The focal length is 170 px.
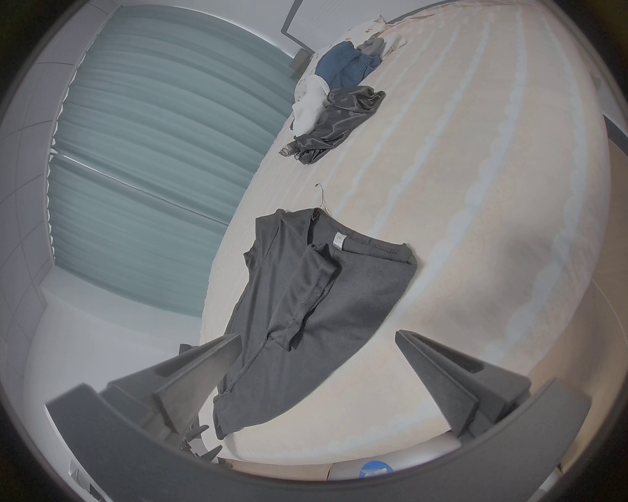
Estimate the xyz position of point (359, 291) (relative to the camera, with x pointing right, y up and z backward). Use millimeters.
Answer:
(44, -39, -158)

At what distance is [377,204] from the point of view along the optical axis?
185 millimetres

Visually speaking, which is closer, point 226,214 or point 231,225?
point 231,225

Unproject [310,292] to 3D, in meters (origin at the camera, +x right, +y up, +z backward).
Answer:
(-0.004, -0.052, -0.205)

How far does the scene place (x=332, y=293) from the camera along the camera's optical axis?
19.2cm

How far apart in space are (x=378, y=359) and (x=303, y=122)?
0.46 metres

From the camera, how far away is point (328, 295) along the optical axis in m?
0.20

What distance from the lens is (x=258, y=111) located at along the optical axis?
117.6 centimetres

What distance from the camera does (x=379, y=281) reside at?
146 millimetres

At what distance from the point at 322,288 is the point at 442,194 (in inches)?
6.26

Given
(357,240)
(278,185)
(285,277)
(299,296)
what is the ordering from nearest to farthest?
(357,240) → (299,296) → (285,277) → (278,185)

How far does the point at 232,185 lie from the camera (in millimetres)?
1448

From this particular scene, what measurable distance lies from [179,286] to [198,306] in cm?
44.3

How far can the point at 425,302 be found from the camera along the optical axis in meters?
0.11

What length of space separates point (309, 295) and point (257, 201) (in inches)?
24.61

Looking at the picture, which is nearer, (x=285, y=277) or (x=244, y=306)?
(x=285, y=277)

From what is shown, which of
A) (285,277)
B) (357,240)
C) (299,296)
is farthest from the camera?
(285,277)

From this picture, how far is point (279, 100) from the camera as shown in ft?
3.85

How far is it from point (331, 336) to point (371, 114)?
0.36 metres

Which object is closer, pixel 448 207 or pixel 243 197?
pixel 448 207

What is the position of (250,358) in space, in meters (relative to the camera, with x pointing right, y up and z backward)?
(-0.123, -0.209, -0.285)

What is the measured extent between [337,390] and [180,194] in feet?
6.09

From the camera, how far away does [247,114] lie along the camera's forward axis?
115.6 cm
